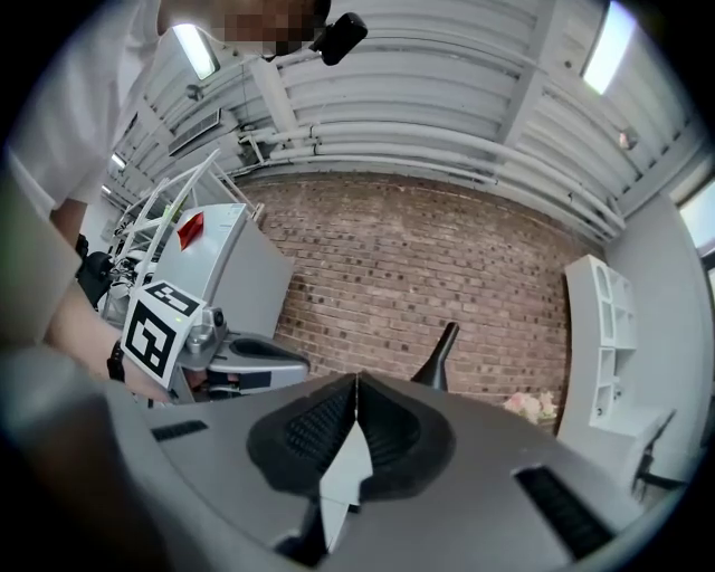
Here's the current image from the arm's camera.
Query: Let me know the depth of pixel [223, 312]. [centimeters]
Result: Somewhere near 55.8 cm.
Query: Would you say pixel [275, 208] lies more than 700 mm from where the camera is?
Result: yes
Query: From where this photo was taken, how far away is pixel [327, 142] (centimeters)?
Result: It's 116.9 cm away.
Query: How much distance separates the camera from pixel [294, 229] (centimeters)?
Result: Estimated at 124.2 cm.
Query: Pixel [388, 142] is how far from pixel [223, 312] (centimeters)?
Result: Approximately 158.6 cm.
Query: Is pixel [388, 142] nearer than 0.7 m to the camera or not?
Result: no
